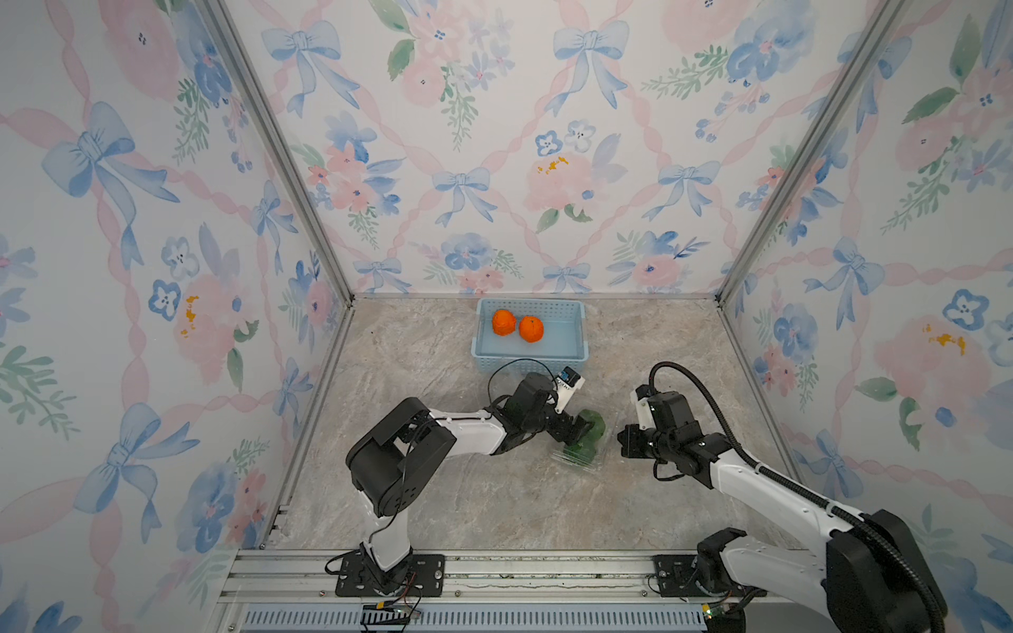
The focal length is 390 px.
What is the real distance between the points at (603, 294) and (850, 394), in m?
0.665
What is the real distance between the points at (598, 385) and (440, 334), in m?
0.467
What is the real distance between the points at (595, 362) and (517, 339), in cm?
22.4
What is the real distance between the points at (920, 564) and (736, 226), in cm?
86.5
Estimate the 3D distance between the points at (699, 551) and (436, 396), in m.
0.654
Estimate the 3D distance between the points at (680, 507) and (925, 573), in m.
0.443
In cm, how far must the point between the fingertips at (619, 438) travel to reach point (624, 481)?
9.4
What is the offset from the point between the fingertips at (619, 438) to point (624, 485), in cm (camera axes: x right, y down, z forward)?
1.0, 10.1, -1.2
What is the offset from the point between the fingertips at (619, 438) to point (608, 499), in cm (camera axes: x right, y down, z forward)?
-3.3, 12.4, -3.2
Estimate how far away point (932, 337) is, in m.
0.639
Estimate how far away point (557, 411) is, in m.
0.812
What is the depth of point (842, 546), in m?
0.423
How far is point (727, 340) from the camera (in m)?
1.134
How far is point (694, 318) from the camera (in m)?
1.188
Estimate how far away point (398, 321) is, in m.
1.170
